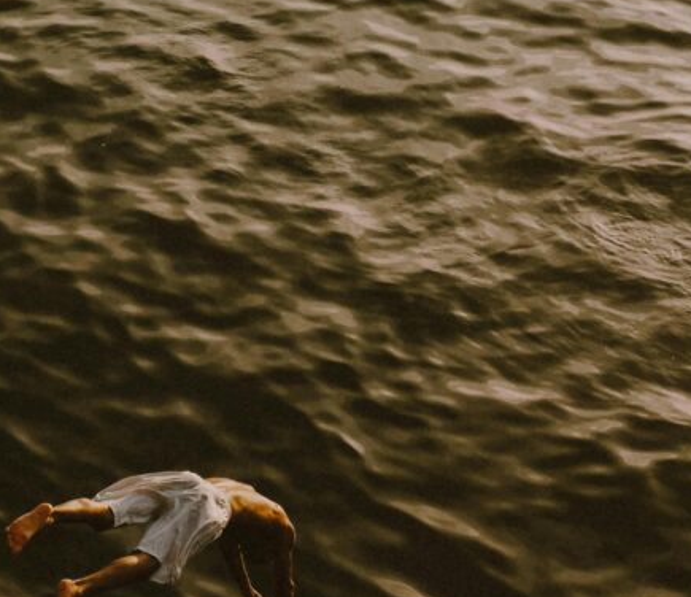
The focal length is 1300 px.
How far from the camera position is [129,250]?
1070 centimetres

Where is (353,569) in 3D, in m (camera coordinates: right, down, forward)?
(0.05, 1.70, 8.05)

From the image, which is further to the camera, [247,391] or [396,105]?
[396,105]

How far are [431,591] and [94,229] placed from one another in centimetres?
461

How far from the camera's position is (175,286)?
10358 mm

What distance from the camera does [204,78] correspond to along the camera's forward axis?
12.8m

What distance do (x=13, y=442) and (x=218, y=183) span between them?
11.4 feet

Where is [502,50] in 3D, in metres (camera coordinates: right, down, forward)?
(1.61, -2.53, 13.52)

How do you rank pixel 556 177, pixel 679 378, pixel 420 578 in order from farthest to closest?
pixel 556 177 → pixel 679 378 → pixel 420 578

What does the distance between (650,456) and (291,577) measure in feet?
9.79

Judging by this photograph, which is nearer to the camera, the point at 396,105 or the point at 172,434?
the point at 172,434

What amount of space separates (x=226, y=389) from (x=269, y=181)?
270 centimetres

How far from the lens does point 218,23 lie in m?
13.7

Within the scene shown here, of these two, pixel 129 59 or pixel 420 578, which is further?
pixel 129 59

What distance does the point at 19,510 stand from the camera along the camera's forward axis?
27.4 ft

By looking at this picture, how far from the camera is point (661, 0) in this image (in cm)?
1458

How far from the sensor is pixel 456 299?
33.7 feet

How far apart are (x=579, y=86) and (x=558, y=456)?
5.17 m

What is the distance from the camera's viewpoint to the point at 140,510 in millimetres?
7086

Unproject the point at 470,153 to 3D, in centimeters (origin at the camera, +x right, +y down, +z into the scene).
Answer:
(114, -130, 1189)

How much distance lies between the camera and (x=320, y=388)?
9451mm

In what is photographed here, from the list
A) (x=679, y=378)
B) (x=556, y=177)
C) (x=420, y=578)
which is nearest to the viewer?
(x=420, y=578)

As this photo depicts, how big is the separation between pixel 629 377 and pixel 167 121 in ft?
16.6
